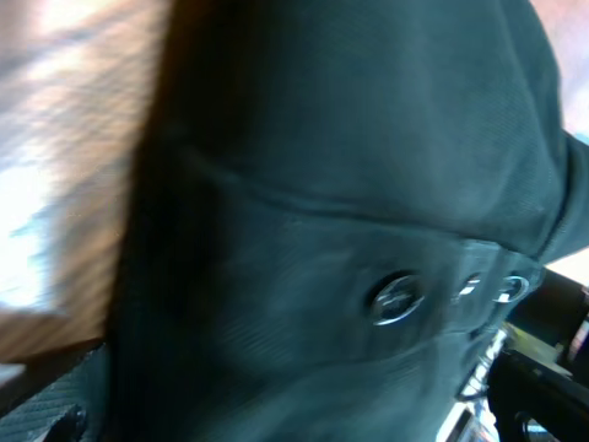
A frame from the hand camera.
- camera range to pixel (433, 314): 12.0 cm.
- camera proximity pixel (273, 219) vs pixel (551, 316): Pixel (273, 219).
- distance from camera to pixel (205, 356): 9.0 cm.
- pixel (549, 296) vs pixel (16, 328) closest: Pixel (16, 328).
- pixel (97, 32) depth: 6.8 cm.
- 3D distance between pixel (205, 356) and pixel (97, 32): 6.8 cm.
